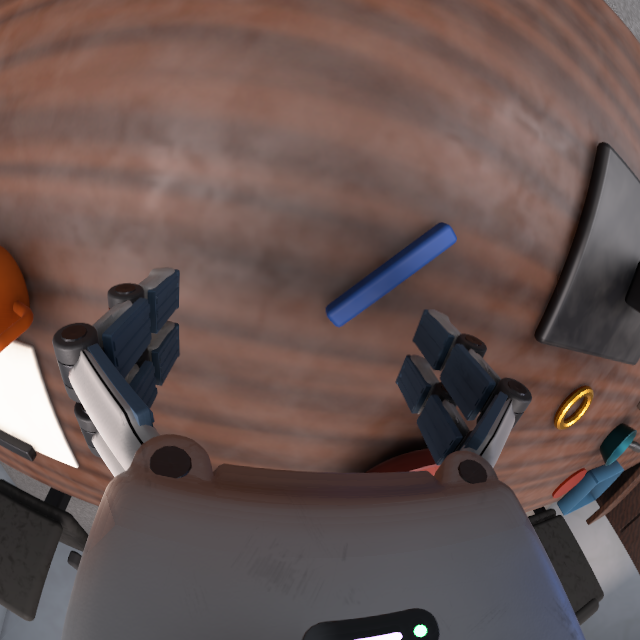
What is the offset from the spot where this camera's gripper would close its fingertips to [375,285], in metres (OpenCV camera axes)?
(0.048, -0.030, 0.055)

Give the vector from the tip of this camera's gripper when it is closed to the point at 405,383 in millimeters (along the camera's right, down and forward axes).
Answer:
(57, 28, 8)

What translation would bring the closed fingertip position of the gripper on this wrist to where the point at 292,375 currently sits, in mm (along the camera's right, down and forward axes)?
(-13, 41, 103)

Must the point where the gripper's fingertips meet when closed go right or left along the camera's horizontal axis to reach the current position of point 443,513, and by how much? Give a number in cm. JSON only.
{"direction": "right", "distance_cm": 3.3}

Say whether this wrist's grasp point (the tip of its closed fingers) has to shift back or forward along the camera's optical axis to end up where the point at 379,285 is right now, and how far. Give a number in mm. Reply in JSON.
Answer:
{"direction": "forward", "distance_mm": 56}

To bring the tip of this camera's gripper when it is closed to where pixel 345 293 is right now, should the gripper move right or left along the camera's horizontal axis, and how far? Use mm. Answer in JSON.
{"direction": "right", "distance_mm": 29}

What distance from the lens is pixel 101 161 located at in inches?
6.17

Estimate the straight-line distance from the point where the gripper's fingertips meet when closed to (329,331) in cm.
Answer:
8.9

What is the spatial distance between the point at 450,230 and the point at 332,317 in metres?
0.104

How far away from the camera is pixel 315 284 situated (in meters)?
0.217

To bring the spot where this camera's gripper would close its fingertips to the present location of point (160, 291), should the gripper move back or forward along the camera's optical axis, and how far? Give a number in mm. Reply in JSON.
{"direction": "back", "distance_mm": 40}

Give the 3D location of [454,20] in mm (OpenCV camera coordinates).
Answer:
(99, -220, 128)

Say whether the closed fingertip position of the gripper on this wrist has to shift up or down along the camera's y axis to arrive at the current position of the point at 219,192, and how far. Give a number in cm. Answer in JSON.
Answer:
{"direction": "up", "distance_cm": 9.0}

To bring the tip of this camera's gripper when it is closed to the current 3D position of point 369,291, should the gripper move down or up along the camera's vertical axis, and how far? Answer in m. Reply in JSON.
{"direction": "up", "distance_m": 0.026}

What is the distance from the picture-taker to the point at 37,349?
0.217m

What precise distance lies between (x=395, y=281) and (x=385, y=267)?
0.012 meters

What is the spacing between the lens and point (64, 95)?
0.124 meters

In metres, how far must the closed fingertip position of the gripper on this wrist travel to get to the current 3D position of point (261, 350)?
0.098

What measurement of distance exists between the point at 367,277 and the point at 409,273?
0.030 metres

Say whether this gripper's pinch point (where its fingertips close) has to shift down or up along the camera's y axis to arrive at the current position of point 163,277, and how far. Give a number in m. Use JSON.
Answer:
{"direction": "up", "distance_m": 0.024}
